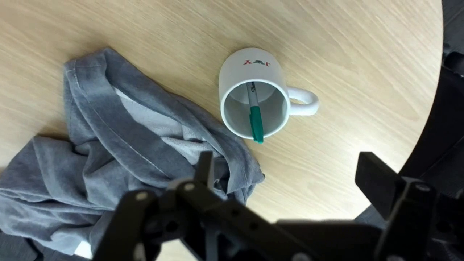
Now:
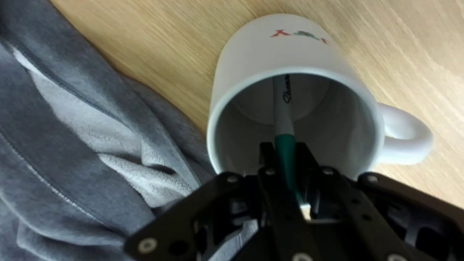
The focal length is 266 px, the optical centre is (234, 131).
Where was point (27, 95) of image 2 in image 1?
[120, 110]
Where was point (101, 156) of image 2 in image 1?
[162, 137]
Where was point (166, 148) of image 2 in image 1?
[198, 127]
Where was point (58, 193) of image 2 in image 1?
[145, 159]
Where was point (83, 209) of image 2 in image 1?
[158, 167]
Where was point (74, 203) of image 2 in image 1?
[153, 164]
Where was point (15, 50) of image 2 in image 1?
[116, 89]
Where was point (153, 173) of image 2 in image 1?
[191, 143]
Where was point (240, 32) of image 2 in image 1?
[226, 64]
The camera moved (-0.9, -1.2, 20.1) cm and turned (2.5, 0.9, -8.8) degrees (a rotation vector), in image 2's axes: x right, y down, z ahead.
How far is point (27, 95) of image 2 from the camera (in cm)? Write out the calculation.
In image 1: (120, 110)
Lens distortion: small
Without the rotation = (120, 110) rotated by (-2.5, -0.9, 8.8) degrees = (119, 104)
Disparity in x = 119 − 27 = 92 px
Pixels from centre = 119 − 234 = -115 px
Depth = (focal length × move right − pixels from centre × move ahead) ÷ disparity = (266 × (-0.9) − (-115) × 20.1) ÷ 92 = (-239.4 − (-2311.5)) ÷ 92 = 2072.1 ÷ 92 = 22.5 cm
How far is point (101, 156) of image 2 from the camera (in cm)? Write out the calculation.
In image 1: (162, 137)
Lens distortion: small
Without the rotation = (162, 137) rotated by (-2.5, -0.9, 8.8) degrees = (156, 137)
Disparity in x = 156 − 101 = 55 px
Pixels from centre = 156 − 234 = -78 px
Depth = (focal length × move right − pixels from centre × move ahead) ÷ disparity = (266 × (-0.9) − (-78) × 20.1) ÷ 55 = (-239.4 − (-1567.8)) ÷ 55 = 1328.4 ÷ 55 = 24.2 cm
